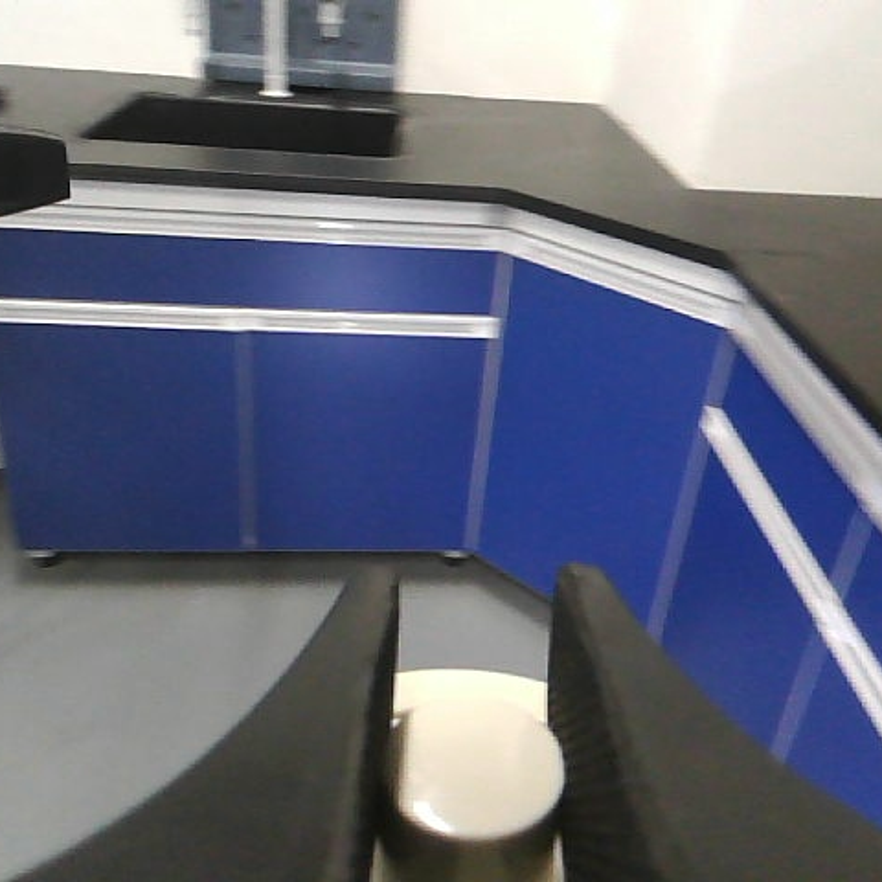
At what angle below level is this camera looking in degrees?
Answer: 31 degrees
